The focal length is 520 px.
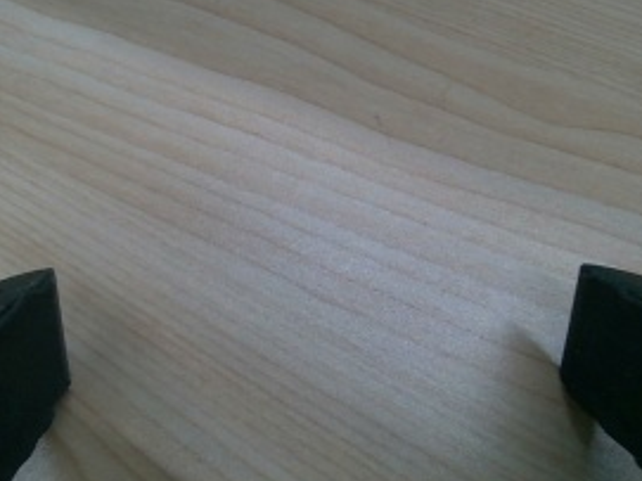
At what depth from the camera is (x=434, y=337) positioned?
0.345 feet

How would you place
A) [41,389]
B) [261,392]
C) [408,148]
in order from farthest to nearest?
[408,148]
[261,392]
[41,389]

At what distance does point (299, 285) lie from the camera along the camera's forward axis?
10.7 cm

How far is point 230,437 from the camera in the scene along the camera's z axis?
0.093m

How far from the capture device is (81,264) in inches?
4.13

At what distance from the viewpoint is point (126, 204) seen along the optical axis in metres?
0.112

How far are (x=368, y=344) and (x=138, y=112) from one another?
7.8 cm

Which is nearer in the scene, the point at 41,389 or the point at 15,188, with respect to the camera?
the point at 41,389

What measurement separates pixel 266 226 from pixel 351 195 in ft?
0.068

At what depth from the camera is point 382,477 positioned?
9.3 centimetres

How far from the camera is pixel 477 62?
5.49 inches

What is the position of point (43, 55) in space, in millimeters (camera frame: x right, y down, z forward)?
(-73, -49, 129)

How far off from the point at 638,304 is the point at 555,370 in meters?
0.035

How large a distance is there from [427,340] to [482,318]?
1.2 cm

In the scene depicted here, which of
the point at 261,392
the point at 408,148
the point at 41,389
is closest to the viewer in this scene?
the point at 41,389

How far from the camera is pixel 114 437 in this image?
9.1 centimetres

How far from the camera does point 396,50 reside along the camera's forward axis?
139 mm

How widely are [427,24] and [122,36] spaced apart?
0.272ft

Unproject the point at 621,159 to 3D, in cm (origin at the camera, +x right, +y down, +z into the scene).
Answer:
(7.1, -1.9, 12.9)

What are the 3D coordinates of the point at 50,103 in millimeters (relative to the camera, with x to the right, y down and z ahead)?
(-67, -34, 122)

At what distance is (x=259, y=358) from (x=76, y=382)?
3.5cm

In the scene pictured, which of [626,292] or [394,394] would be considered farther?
[394,394]

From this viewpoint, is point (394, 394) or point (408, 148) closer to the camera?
point (394, 394)
